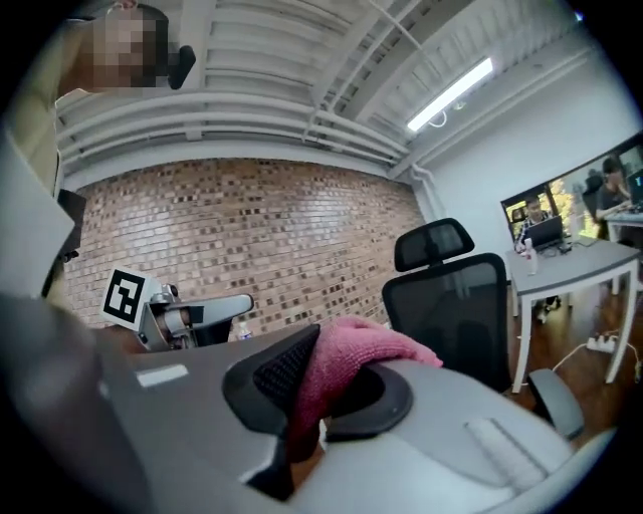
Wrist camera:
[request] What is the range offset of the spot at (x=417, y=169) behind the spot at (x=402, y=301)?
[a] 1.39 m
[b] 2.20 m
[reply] a
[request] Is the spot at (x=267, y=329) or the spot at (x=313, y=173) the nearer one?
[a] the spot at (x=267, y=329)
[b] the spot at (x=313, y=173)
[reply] a
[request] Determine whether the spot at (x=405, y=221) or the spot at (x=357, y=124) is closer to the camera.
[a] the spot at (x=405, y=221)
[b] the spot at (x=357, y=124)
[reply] b
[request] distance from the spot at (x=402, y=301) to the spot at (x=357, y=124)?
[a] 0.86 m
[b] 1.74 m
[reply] b
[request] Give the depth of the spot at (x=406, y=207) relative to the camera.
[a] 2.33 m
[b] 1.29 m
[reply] a
